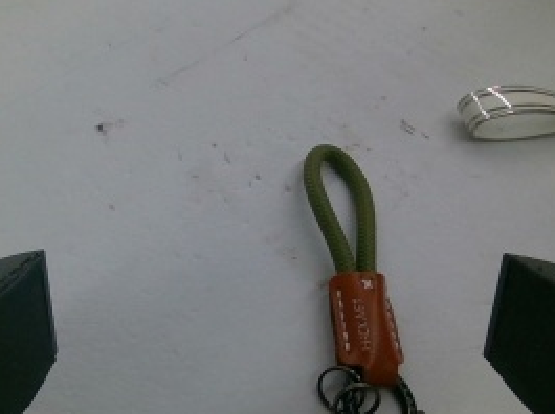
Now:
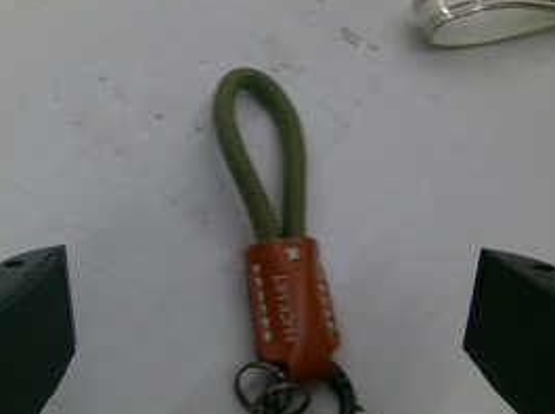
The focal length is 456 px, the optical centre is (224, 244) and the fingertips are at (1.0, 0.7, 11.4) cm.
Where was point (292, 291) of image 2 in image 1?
[367, 313]
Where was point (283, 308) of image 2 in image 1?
[360, 325]
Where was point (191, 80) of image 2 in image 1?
[282, 151]
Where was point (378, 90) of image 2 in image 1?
[430, 169]
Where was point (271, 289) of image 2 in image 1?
[350, 310]
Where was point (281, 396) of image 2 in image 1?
[358, 394]
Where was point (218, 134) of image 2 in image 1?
[307, 192]
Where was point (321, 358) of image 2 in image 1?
[389, 369]
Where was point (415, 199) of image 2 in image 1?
[462, 255]
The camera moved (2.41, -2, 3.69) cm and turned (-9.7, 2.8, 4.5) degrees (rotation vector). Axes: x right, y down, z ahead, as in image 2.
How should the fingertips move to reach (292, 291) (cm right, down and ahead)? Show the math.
Same point in image 1: (367, 313)
Lens distortion: small
Without the rotation = (367, 313) rotated by (9.7, -2.8, -4.5) degrees = (344, 225)
Disparity in y = 225 - 291 = -66 px
Pixels from centre = 225 - 244 = -19 px
Depth = (focal length * move down - pixels from centre * move ahead) / disparity = (456 * (-2) - (-19) * 3.69) / (-66) = (-912 - (-70.11)) / (-66) = -841.89 / (-66) = 12.8 cm
Right of the camera = (x - centre x) * depth / focal length = (292 - 224) * 12.8 / 456 = 1.9 cm
Down from the camera = (y - centre y) * depth / focal length = (291 - 244) * 12.8 / 456 = 1.3 cm
Offset = (right, down, depth) - fingertips = (1.9, 1.3, 12.8) - (1.0, 0.7, 11.4) = (0.9, 0.6, 1.4) cm
Is that point where the fingertips would close? maybe
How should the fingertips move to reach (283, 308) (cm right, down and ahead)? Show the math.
Same point in image 1: (360, 325)
Lens distortion: small
Without the rotation = (360, 325) rotated by (9.7, -2.8, -4.5) degrees = (337, 237)
Disparity in y = 237 - 308 = -71 px
Pixels from centre = 237 - 244 = -7 px
Depth = (focal length * move down - pixels from centre * move ahead) / disparity = (456 * (-2) - (-7) * 3.69) / (-71) = (-912 - (-25.83)) / (-71) = -886.17 / (-71) = 12.5 cm
Right of the camera = (x - centre x) * depth / focal length = (283 - 224) * 12.5 / 456 = 1.6 cm
Down from the camera = (y - centre y) * depth / focal length = (308 - 244) * 12.5 / 456 = 1.8 cm
Offset = (right, down, depth) - fingertips = (1.6, 1.8, 12.5) - (1.0, 0.7, 11.4) = (0.6, 1.1, 1.1) cm
Is that point where the fingertips would close? maybe
